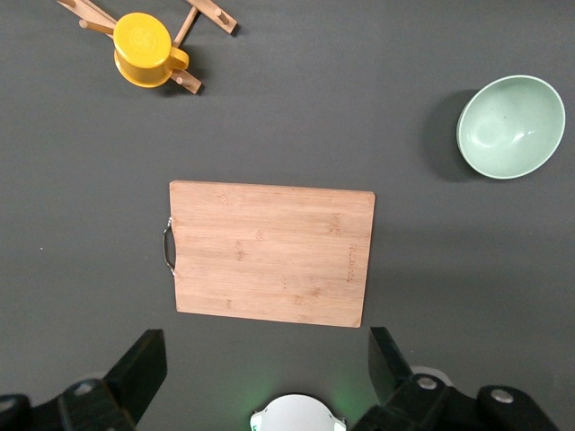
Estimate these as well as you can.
The arm brings its fingertips to the yellow cup at x=146, y=57 by translating the gripper 17 centimetres to the left, 24 centimetres up and 29 centimetres forward.
From the end effector fingertips to the wooden cutting board at x=278, y=253 it is 42 centimetres.
